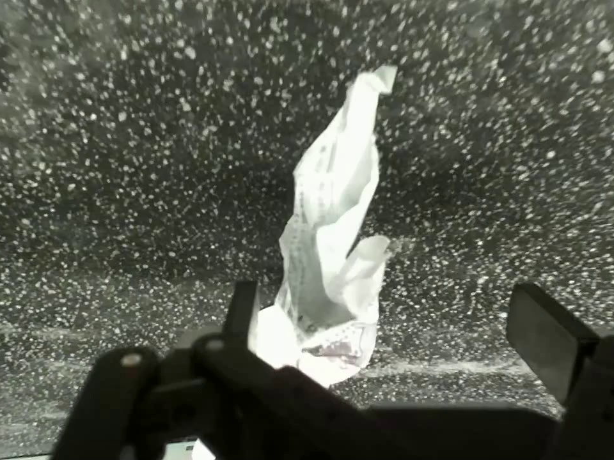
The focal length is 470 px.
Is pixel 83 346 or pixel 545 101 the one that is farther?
pixel 83 346

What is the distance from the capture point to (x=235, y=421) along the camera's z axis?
0.338ft

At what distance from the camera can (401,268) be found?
244mm

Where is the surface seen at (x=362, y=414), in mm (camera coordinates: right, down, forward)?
(10, 33, 84)

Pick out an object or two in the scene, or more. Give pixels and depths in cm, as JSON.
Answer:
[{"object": "tabletop", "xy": [77, 210], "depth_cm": 21.4}]

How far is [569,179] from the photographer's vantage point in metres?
0.213

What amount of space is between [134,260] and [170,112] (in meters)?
0.086

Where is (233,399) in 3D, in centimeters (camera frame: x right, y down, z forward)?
(-1.6, 3.6, 9.9)

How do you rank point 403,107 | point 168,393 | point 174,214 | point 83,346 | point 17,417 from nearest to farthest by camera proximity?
point 168,393 < point 403,107 < point 174,214 < point 83,346 < point 17,417

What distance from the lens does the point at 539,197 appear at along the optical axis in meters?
0.219

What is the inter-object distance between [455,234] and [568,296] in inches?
3.34

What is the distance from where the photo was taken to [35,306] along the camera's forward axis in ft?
0.833

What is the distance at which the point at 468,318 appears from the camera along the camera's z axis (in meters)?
0.271

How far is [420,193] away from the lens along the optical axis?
0.215 metres

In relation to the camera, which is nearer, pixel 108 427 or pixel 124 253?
pixel 108 427

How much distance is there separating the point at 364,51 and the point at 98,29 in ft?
0.315

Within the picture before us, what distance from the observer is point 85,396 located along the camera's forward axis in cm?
9.4

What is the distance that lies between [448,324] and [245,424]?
0.202 meters
